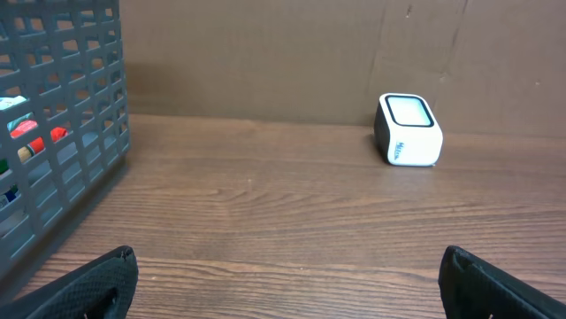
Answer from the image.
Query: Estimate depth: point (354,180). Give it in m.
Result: 0.431
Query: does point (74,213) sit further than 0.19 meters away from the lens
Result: Yep
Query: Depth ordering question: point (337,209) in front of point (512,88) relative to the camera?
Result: Yep
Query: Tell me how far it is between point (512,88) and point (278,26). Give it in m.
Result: 0.486
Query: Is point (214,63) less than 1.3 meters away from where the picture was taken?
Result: Yep
